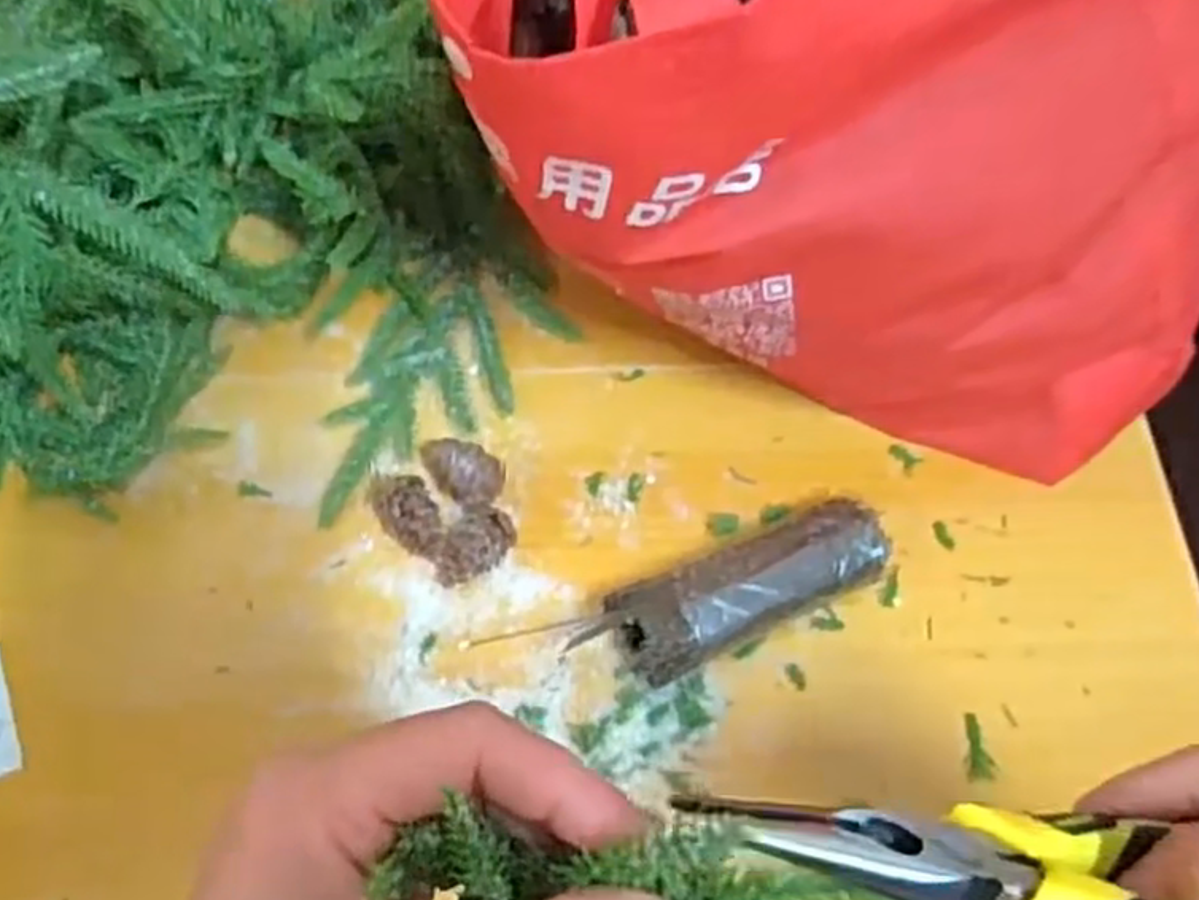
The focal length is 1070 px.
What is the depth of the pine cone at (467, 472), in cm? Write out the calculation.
Opposite edges: (424, 469), (504, 470)
Real size ≈ 3.2 cm
Apparent size = sqrt((504 - 424)^2 + (470 - 469)^2) = 80 px
Distance from the camera = focal length * real size / apparent size = 1070 * 3.2 / 80 = 42.8 cm
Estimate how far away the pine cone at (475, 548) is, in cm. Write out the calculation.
Opposite edges: (439, 547), (513, 547)
Real size ≈ 2.9 cm
Apparent size = 513 - 439 = 74 px
Distance from the camera = focal length * real size / apparent size = 1070 * 2.9 / 74 = 41.9 cm
